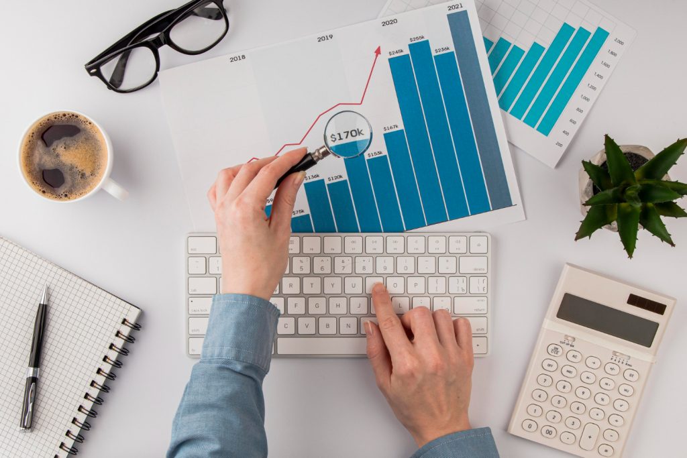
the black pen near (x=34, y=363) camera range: 62 cm
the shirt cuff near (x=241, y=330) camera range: 55 cm
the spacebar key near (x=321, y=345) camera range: 63 cm
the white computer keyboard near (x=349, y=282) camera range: 63 cm
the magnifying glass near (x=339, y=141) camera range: 59 cm
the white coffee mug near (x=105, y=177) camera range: 60 cm
